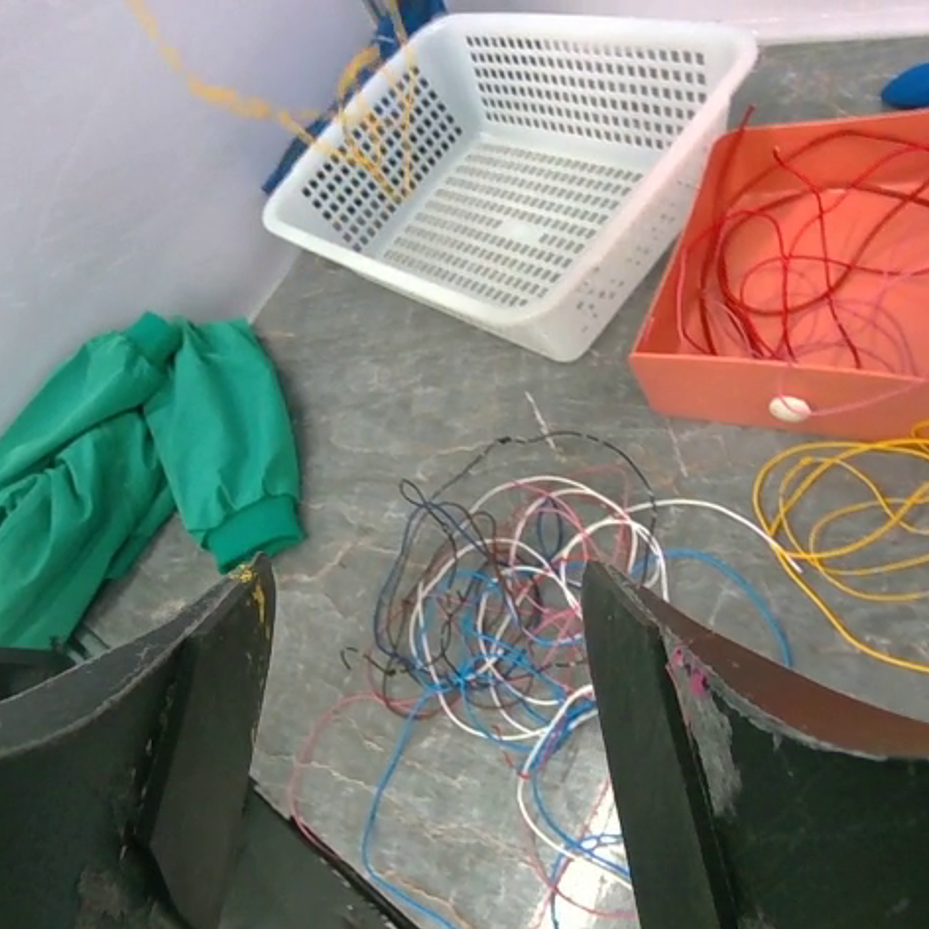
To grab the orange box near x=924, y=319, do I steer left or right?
Right!
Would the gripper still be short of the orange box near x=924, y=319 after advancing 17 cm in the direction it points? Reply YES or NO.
YES
